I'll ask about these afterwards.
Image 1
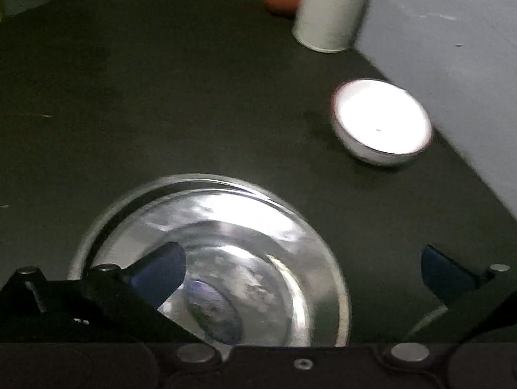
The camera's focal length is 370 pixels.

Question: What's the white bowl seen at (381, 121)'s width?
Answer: 8.9 cm

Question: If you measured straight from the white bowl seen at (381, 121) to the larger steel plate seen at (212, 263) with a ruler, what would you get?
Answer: 19.8 cm

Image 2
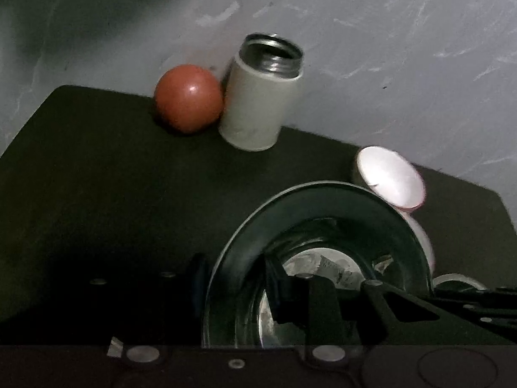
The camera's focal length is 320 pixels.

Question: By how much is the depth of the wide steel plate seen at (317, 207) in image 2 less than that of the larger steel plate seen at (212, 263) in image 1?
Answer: 6.8 cm

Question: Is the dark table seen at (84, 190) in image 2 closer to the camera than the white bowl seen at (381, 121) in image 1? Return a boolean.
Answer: true

